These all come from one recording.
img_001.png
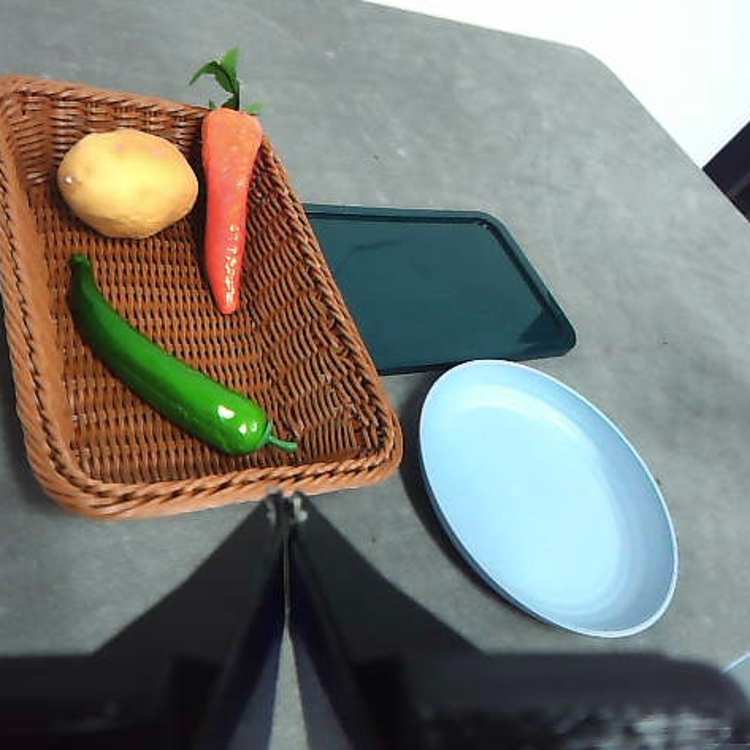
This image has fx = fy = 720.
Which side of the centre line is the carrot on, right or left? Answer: Left
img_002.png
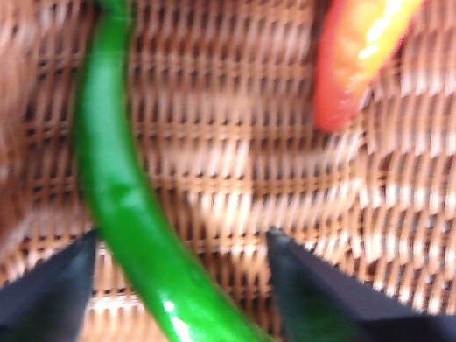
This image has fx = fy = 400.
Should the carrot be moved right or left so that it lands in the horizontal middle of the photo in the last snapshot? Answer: Left
